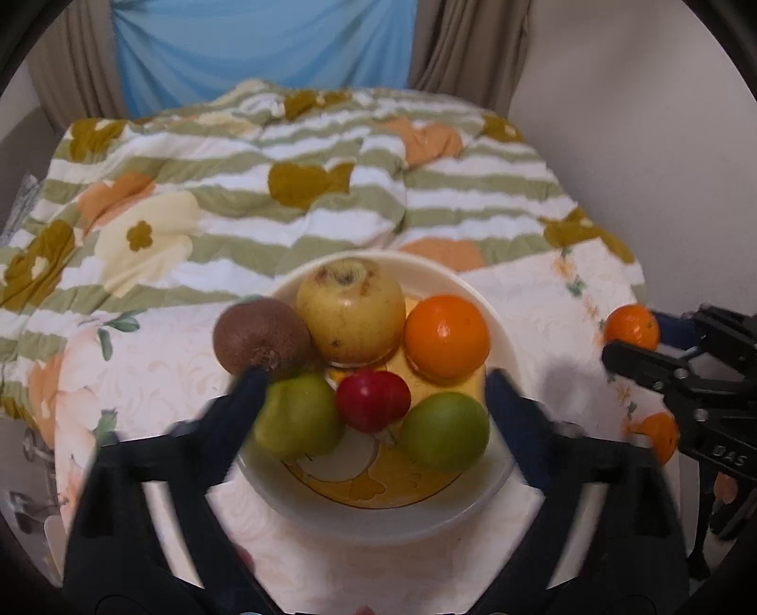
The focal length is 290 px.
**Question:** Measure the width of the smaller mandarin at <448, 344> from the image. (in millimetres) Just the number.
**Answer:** 55

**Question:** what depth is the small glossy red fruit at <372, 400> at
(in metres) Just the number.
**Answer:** 0.140

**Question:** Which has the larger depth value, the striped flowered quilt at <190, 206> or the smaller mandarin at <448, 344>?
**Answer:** striped flowered quilt

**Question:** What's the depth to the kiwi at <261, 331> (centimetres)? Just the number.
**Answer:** 12.8

